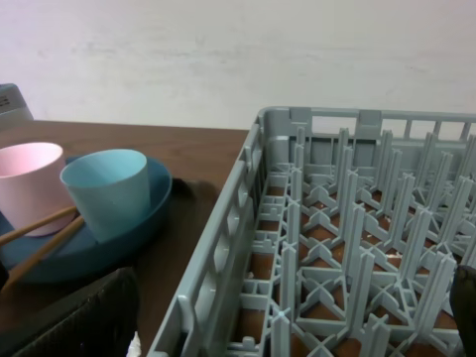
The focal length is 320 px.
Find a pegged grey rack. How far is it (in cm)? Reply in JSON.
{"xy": [355, 211], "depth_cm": 26.5}
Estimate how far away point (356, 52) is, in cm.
52.9
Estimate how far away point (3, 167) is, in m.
0.33
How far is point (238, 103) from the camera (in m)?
0.59
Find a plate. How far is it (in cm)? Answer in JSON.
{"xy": [82, 257], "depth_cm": 27.8}
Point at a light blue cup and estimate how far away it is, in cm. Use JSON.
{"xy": [122, 199], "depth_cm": 29.6}
